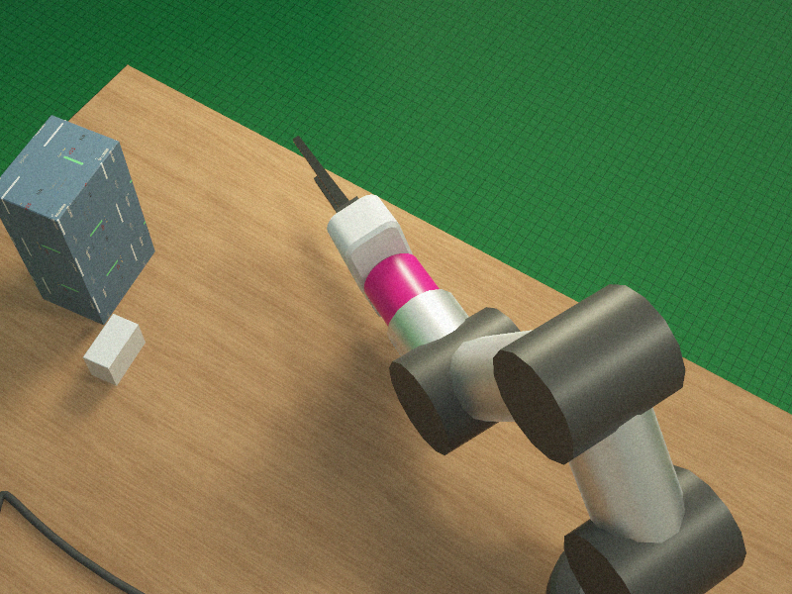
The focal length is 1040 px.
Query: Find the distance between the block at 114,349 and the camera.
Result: approximately 0.908 metres
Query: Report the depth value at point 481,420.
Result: approximately 0.777 metres
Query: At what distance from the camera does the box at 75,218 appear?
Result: approximately 0.842 metres
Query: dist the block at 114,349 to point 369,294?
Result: approximately 0.234 metres
